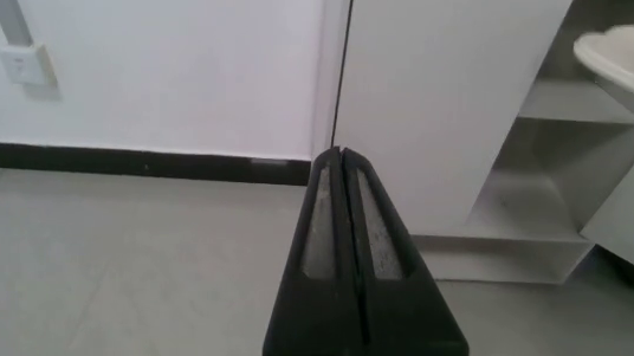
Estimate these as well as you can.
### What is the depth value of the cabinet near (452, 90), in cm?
39.6 centimeters.

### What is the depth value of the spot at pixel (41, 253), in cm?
56.8 centimeters.

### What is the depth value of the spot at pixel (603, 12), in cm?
54.3 centimeters.

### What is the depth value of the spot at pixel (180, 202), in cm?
66.0 centimeters.

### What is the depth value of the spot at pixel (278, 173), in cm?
70.2 centimeters.

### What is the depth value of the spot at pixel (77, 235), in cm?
59.4 centimeters.

